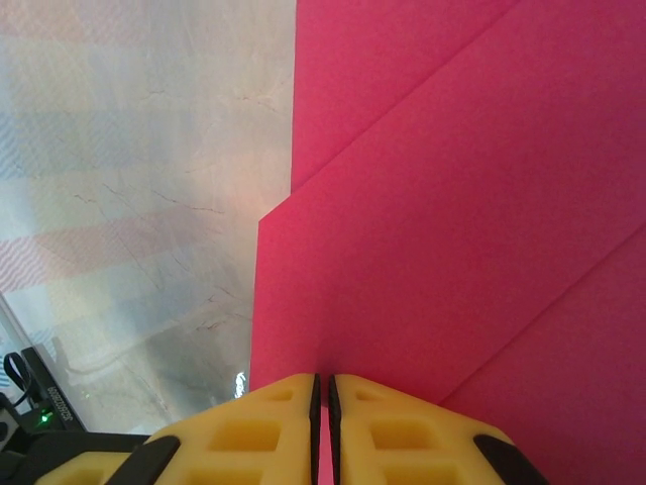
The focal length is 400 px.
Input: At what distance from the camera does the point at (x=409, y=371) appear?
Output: approximately 3.1 inches
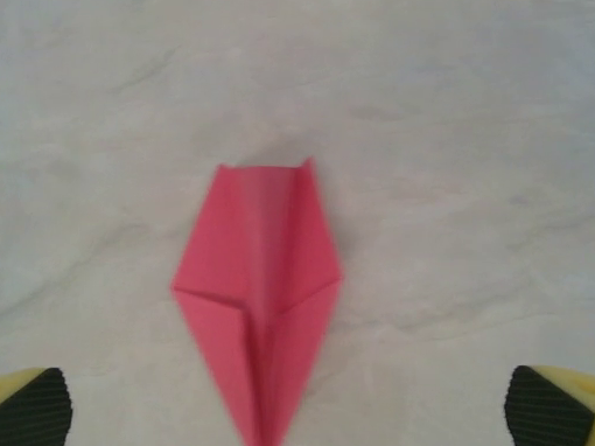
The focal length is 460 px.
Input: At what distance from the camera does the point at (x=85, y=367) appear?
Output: approximately 12.0 inches
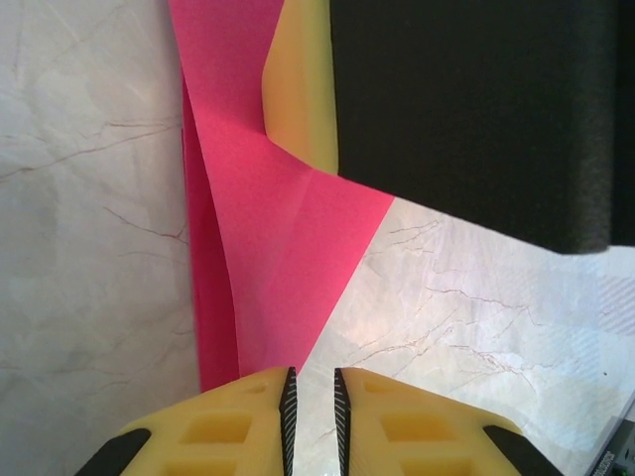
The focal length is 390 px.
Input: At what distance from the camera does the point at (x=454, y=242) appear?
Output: approximately 6.6 inches
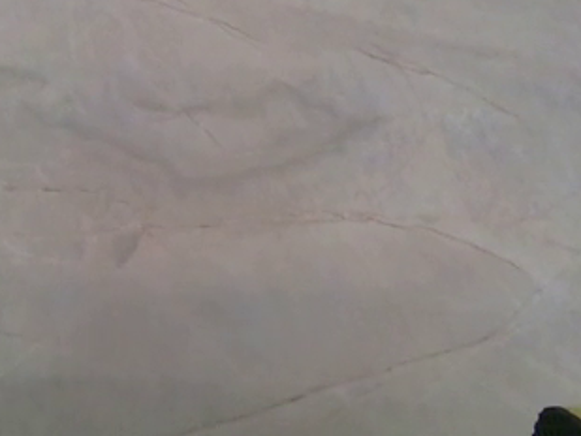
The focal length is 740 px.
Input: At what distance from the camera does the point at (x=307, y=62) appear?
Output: approximately 8.9 inches
